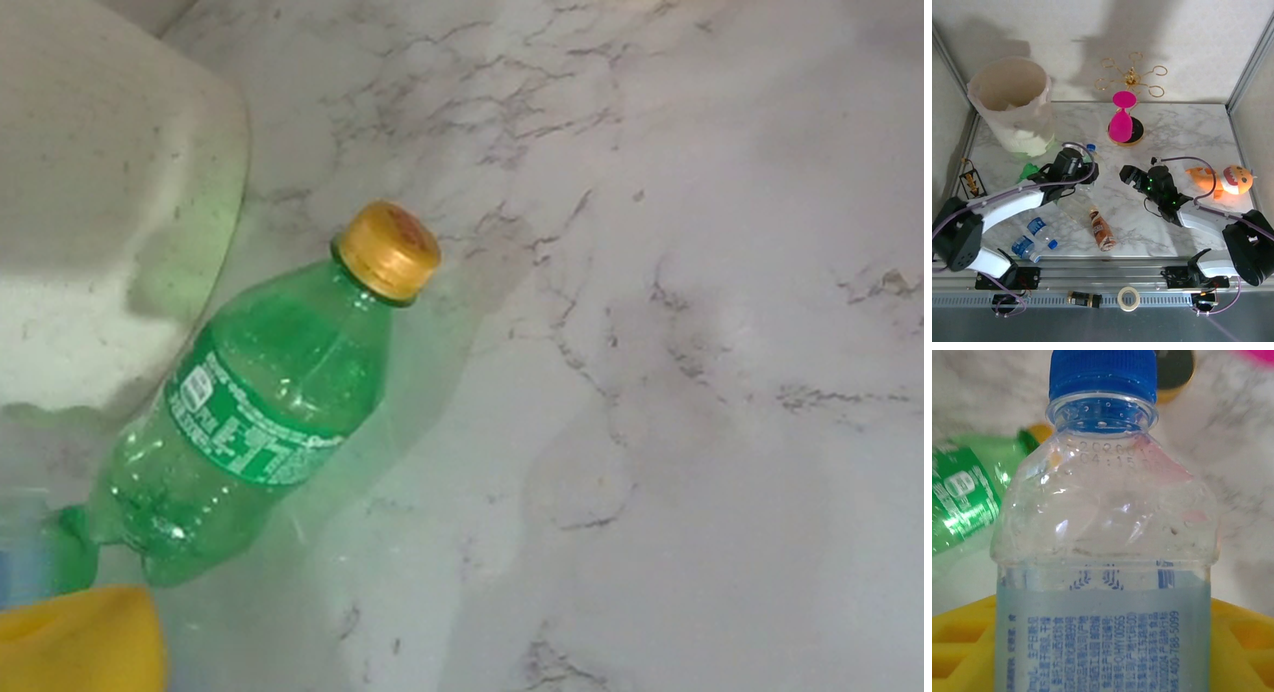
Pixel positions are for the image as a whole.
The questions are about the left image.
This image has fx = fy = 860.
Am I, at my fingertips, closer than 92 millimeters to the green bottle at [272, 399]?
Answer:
no
